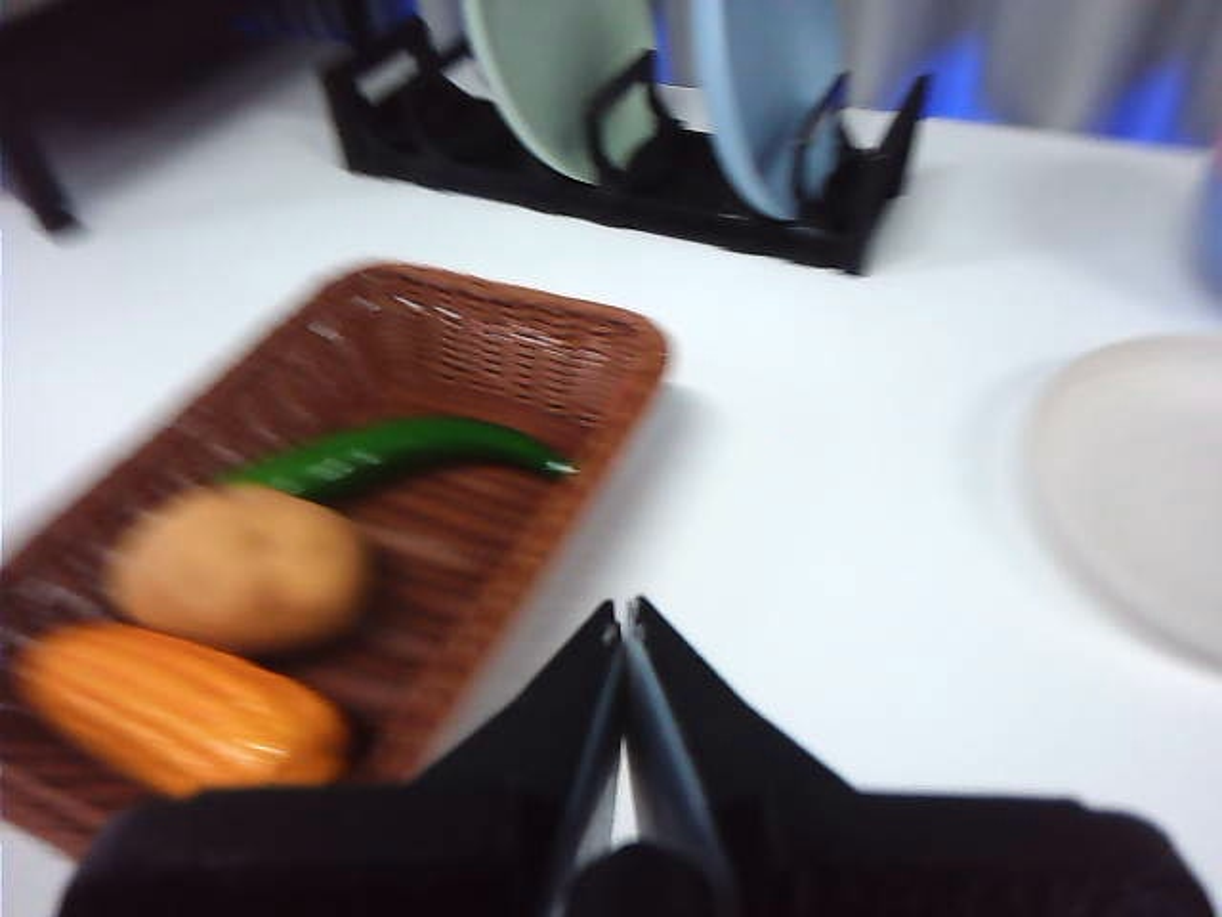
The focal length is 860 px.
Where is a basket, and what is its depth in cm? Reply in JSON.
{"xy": [443, 539], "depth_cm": 39.4}
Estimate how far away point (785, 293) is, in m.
0.550
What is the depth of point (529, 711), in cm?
9.3
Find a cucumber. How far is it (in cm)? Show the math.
Pixel: (392, 461)
Endpoints: (227, 473), (540, 442)
Size in pixels = sqrt((540 - 227)^2 + (473 - 442)^2) = 315 px
Real size ≈ 13.8 cm
Depth = focal length * real size / size in pixels = 860 * 13.8 / 315 = 37.7 cm
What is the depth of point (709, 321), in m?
0.531
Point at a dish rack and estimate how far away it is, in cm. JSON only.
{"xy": [631, 172], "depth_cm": 60.9}
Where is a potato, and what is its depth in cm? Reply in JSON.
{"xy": [239, 566], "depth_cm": 31.3}
